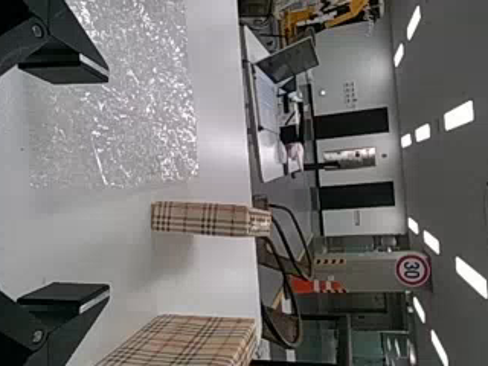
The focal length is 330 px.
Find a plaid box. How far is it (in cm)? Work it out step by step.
Location: (179, 339)
Edge pixels: (127, 340), (255, 340)
Size in pixels = 255 - 127 = 128 px
Actual size ≈ 11.4 cm
Depth = focal length * actual size / size in pixels = 330 * 11.4 / 128 = 29.4 cm
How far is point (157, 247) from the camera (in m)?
0.36
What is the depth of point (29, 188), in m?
0.21
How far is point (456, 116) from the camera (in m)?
4.97
